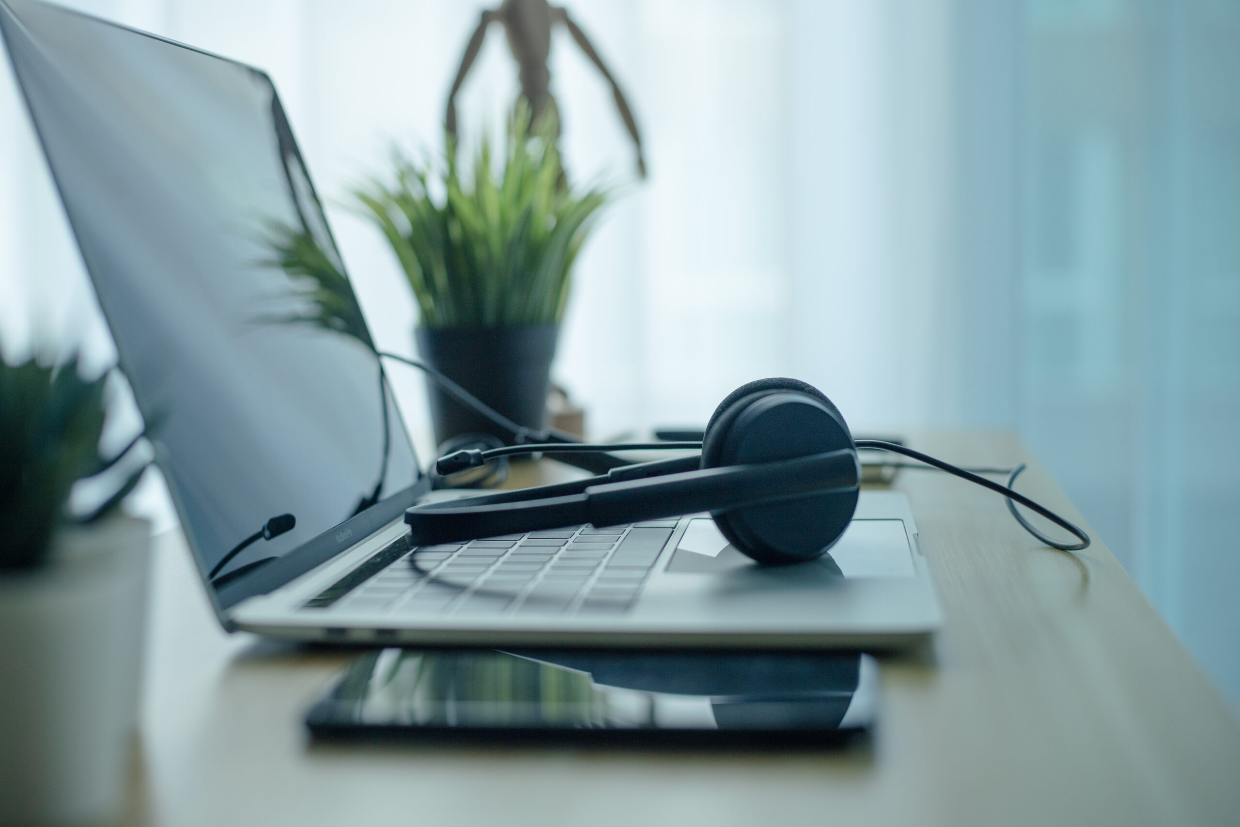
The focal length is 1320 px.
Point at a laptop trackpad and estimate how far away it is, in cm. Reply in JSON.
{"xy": [846, 554], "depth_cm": 44.3}
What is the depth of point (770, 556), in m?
0.424
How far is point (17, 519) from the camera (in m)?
0.295
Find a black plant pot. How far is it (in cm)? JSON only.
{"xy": [490, 375], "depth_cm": 71.0}
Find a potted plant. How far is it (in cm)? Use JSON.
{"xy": [486, 265], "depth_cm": 69.7}
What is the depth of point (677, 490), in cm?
41.0
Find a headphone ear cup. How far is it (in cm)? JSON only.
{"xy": [774, 440], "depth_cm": 42.1}
